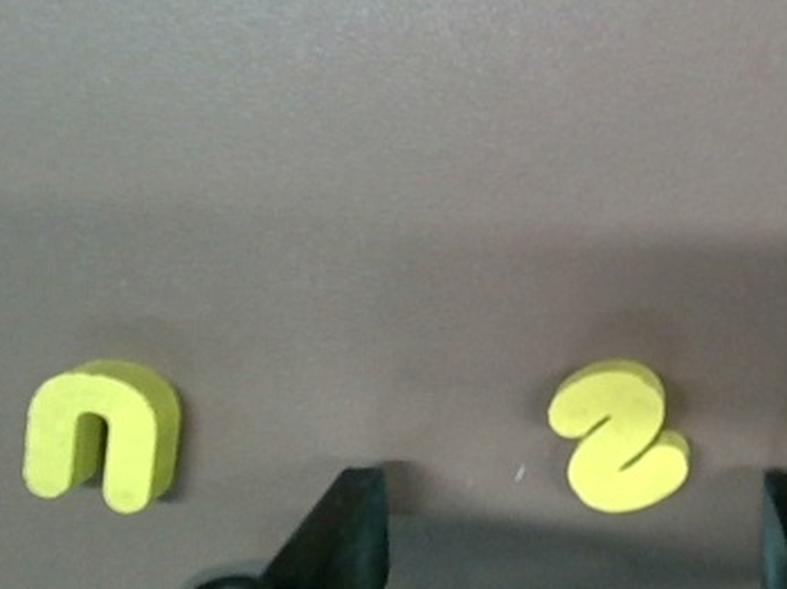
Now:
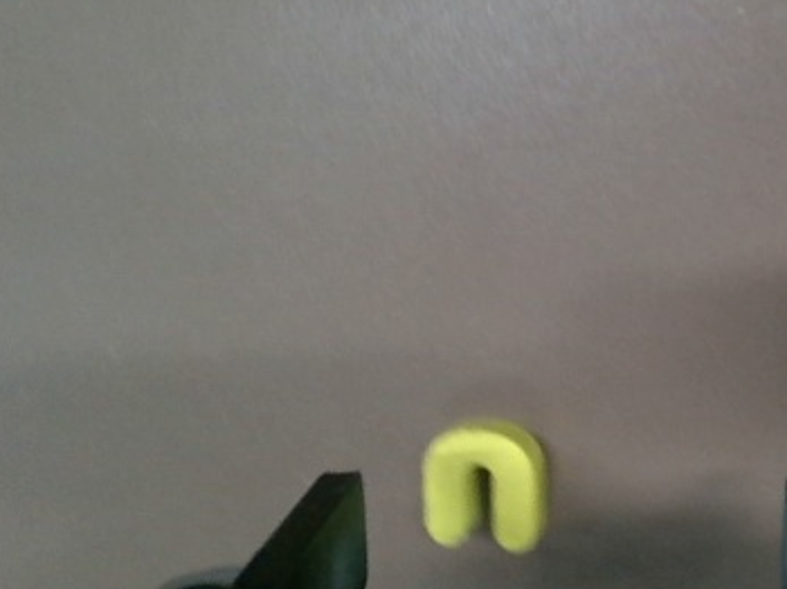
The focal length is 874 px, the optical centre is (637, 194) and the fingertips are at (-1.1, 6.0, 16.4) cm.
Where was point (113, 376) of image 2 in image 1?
out of view
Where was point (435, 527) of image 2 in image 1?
[33, 477]
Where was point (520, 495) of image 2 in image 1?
[139, 450]
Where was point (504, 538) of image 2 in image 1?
[112, 496]
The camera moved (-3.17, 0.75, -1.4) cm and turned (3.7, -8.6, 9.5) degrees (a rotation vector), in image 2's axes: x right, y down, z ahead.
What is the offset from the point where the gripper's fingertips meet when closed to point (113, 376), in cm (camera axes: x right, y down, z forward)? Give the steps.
In image 1: out of view, so can't triangulate
Depth ~ 19.9 cm
Right of the camera ~ -12.1 cm
Down from the camera ~ 4.2 cm
From the fingertips = (right, down, depth) - fingertips = (-12.1, 4.2, 19.9) - (-1.1, 6.0, 16.4) = (-11.0, -1.8, 3.5) cm
If I closed now, would that point be between the fingertips? no
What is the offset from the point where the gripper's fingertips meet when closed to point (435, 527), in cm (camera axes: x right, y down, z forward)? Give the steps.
In image 1: (33, 477)
Lens distortion: small
Corrected for the turn = (33, 477) rotated by (-3.7, 8.6, -9.5) degrees = (251, 595)
Shift in x = 251 - 435 = -184 px
Pixels from centre = 251 - 637 = -386 px
Depth = (focal length * move right - pixels from centre * move ahead) / shift = (874 * (-3.17) - (-386) * (-1.4)) / (-184) = (-2770.58 - 540.4) / (-184) = -3310.98 / (-184) = 18.0 cm
Right of the camera = (x - centre x) * depth / focal length = (435 - 637) * 18.0 / 874 = -4.2 cm
Down from the camera = (y - centre y) * depth / focal length = (527 - 194) * 18.0 / 874 = 6.9 cm
From the fingertips = (right, down, depth) - fingertips = (-4.2, 6.9, 18.0) - (-1.1, 6.0, 16.4) = (-3.1, 0.9, 1.6) cm
If I closed now, would that point be between the fingertips? no
